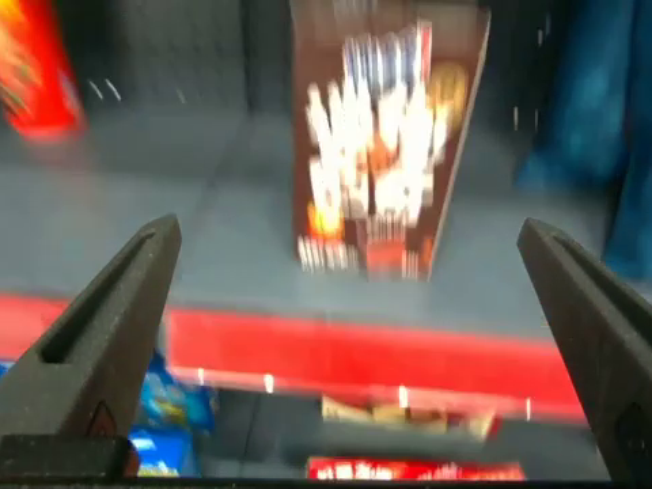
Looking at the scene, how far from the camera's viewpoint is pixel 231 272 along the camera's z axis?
0.287 meters

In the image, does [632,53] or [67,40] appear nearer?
[632,53]

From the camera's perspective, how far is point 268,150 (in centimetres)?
41.6

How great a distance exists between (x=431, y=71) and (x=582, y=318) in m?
0.157

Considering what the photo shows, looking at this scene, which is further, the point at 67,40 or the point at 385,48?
the point at 67,40

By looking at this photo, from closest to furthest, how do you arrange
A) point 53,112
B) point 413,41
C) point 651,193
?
point 413,41
point 651,193
point 53,112

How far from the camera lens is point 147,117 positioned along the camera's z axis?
0.457 metres

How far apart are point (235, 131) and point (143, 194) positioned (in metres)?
0.131

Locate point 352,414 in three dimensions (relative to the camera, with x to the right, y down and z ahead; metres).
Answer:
(0.038, 0.245, 0.636)

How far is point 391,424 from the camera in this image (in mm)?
634

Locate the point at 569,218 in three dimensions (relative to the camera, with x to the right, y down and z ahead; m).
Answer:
(0.192, -0.021, 0.351)

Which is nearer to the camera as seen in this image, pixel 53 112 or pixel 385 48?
pixel 385 48

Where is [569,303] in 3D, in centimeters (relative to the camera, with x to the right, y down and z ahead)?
(5.4, 1.3, 9.9)

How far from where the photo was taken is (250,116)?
18.62 inches

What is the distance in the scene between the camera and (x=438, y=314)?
0.266 m

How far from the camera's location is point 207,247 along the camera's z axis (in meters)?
0.305

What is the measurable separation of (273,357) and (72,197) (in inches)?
8.26

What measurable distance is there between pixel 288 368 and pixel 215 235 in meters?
0.108

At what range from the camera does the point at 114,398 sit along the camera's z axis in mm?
81

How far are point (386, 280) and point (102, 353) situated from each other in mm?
224

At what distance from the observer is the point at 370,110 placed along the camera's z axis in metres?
0.230

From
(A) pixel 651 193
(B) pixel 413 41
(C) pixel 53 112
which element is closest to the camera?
(B) pixel 413 41

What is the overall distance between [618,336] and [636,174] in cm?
28.5
